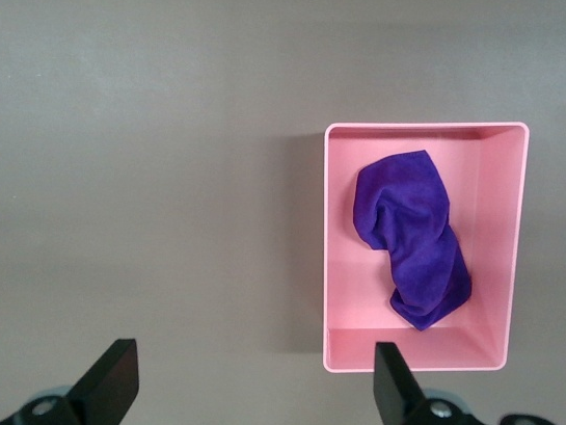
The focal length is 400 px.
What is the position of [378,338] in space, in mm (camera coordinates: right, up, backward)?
(142, -187, -598)

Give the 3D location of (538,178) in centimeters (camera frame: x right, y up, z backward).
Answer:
(37.2, 5.0, -57.5)

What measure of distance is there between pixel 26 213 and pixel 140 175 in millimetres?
184

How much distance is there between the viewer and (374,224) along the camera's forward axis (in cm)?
56.8

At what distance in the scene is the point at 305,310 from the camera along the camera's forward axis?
0.620 meters

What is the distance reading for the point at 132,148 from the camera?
0.574 m

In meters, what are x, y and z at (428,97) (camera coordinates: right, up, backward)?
(0.203, 0.161, -0.555)

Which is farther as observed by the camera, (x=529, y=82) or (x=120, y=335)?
(x=120, y=335)

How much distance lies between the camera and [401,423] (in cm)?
10.6

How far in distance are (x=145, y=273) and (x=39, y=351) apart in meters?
0.221

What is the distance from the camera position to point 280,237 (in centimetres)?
59.8

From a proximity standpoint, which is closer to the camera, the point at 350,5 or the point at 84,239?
the point at 350,5

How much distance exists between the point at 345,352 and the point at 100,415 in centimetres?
48.4

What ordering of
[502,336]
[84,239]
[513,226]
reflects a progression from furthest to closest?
[84,239] → [502,336] → [513,226]

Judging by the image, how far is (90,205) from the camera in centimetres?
59.1

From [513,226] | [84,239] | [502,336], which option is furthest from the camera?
[84,239]

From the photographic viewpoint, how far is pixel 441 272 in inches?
22.87

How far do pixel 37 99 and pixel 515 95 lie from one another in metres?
0.672

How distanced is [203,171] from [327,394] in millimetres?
404

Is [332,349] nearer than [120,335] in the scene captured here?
Yes

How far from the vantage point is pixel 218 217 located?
23.31 inches

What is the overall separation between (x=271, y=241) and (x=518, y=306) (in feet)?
1.294

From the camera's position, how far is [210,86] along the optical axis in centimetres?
55.5
